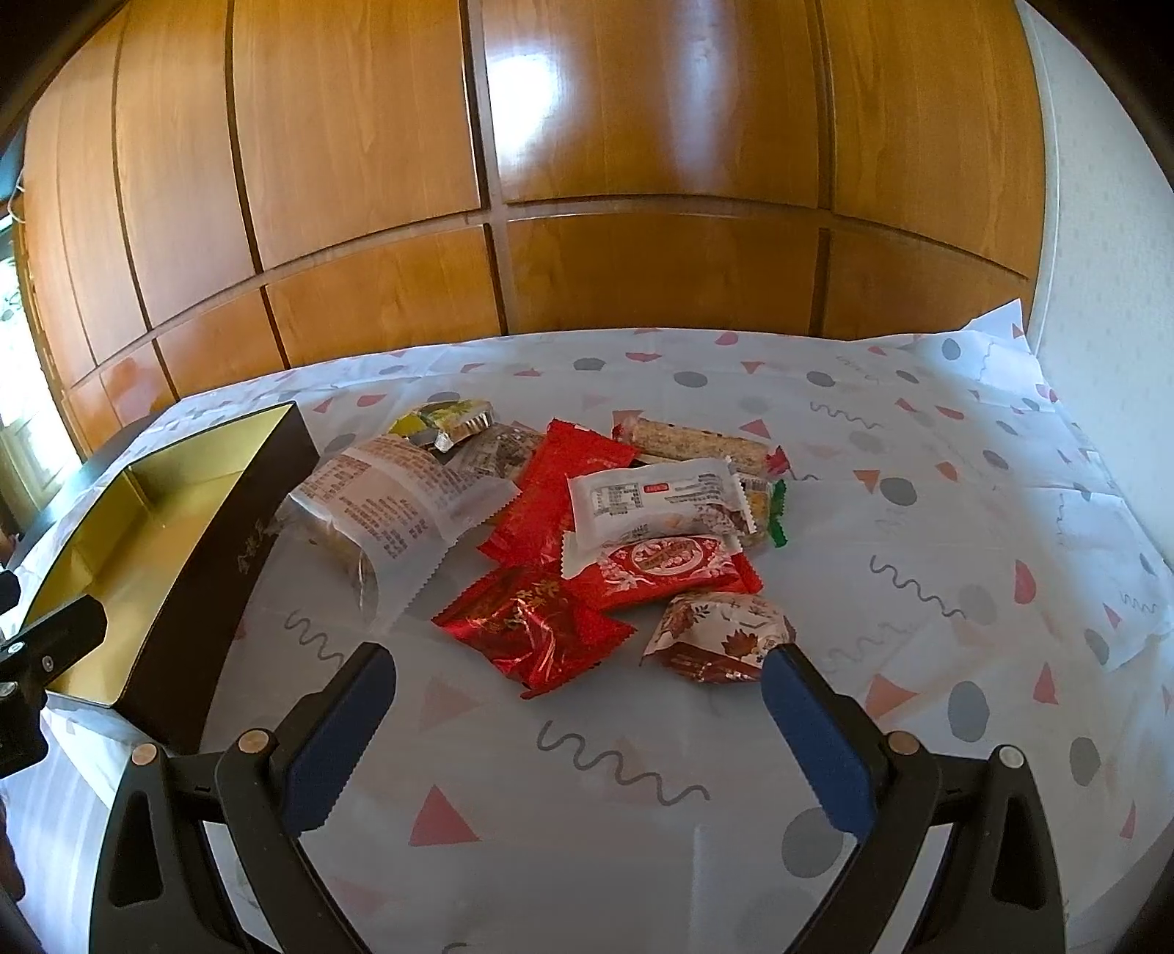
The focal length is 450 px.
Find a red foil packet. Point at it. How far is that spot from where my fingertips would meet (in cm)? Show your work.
Where the fingertips would meet: pixel (582, 638), depth ≈ 12.9 cm
Red foil packet: pixel (519, 617), depth ≈ 17.6 cm
Forward = object depth − fingertip depth = 17.6 − 12.9 = 4.7 cm
Right of the fingertips ≈ -2.4 cm
Down from the fingertips ≈ 0.5 cm
Straight-line distance = √(forward² + right² + down²) = √(4.7² + (-2.4)² + 0.5²) = 5.3 cm
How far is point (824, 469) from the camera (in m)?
0.280
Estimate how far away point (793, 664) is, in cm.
9.2
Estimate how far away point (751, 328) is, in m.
0.485
